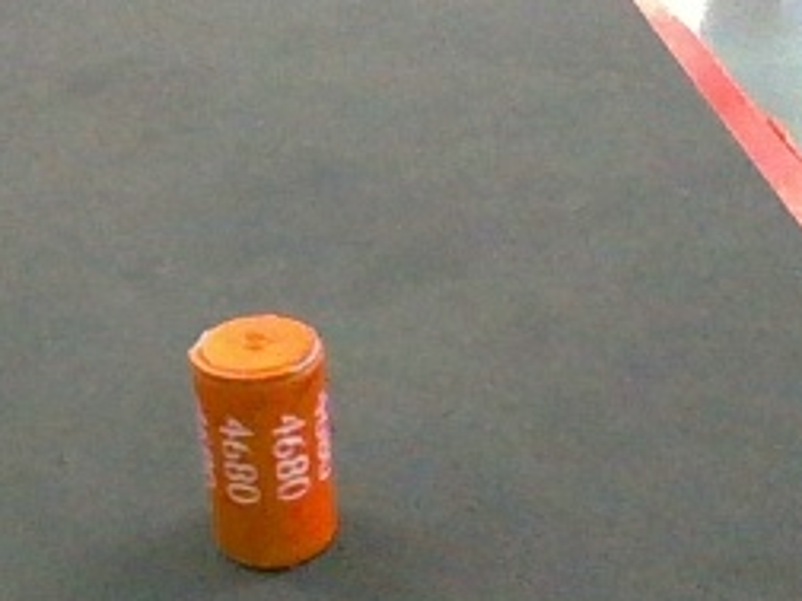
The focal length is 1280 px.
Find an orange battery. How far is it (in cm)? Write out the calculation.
Pixel: (259, 367)
Opposite edges: (251, 319), (285, 568)
Span in the image = √((285 − 251)² + (568 − 319)²) = 251 px
Actual span ≈ 8.7 cm
Depth = focal length × actual span / span in the image = 1280 × 8.7 / 251 = 44.4 cm
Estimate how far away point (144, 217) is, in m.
0.72
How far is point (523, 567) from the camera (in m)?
0.44
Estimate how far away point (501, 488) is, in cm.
48.6
